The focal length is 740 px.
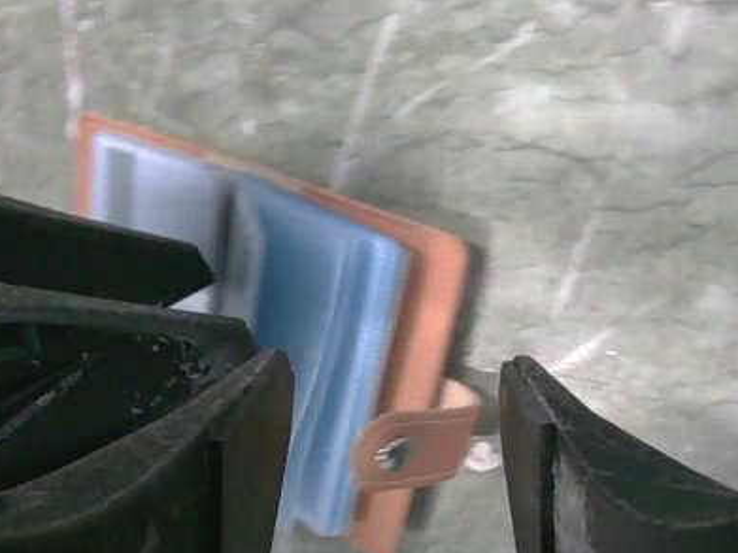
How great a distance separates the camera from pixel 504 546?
8.55 inches

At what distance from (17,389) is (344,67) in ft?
0.399

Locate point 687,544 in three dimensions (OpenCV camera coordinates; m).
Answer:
(0.020, 0.017, 0.046)

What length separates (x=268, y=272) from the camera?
0.228 metres

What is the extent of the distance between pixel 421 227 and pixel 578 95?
5.6 centimetres

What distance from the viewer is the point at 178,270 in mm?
225

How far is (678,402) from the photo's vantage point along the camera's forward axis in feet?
0.596

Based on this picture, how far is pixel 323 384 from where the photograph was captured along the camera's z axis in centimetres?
22.3

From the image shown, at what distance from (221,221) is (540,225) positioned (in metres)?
0.101

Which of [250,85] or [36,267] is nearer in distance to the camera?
[36,267]

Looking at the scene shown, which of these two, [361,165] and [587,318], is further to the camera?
[361,165]

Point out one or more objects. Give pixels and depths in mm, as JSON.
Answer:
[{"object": "holder", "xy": [429, 285], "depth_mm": 206}]

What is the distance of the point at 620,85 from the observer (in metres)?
0.175

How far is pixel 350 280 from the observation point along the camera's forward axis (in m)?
0.212

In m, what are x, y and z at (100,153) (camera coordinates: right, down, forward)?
(-0.096, -0.044, 0.273)

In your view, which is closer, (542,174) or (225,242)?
(542,174)

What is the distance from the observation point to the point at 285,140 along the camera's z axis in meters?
0.232

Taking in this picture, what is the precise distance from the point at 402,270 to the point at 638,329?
0.213ft
